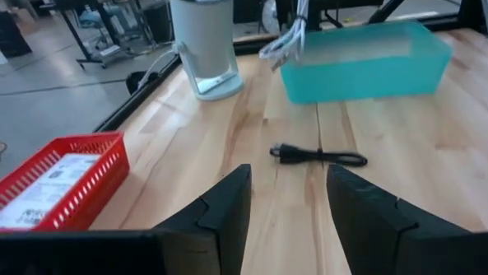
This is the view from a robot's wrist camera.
Query: Does the end effector need a leftward or rightward shift to align with the white lamp near (202, 4)?
Options: right | left
Result: left
Query: Based on the hand-eye camera, up or down to aim at the white lamp near (202, 4)?
Options: up | down
Result: up
